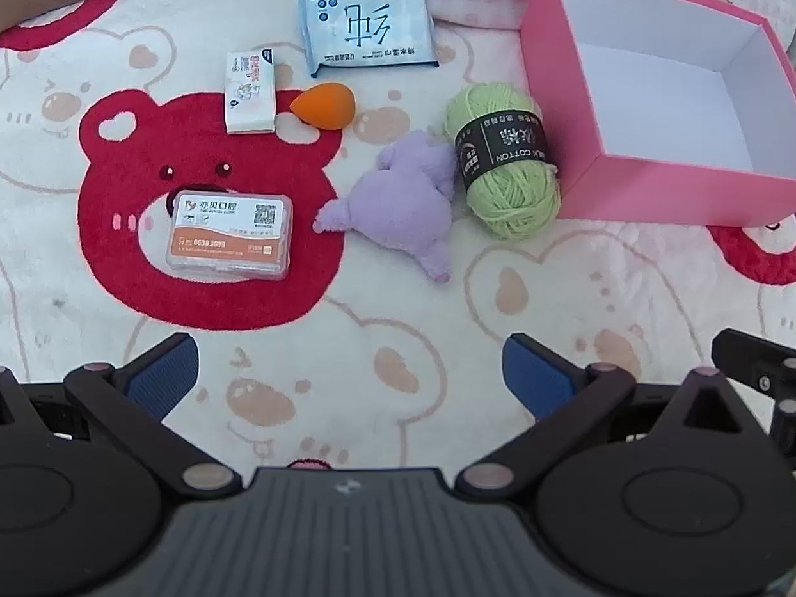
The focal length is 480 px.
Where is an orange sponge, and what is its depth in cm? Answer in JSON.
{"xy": [324, 105], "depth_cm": 37.8}
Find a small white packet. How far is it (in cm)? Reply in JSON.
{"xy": [250, 93], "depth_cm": 38.6}
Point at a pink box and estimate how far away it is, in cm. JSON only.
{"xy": [661, 197], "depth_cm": 31.3}
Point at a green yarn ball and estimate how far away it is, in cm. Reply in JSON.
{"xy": [505, 162], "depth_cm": 31.1}
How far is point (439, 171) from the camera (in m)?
0.356
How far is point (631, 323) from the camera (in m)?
0.331
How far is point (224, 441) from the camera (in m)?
0.298
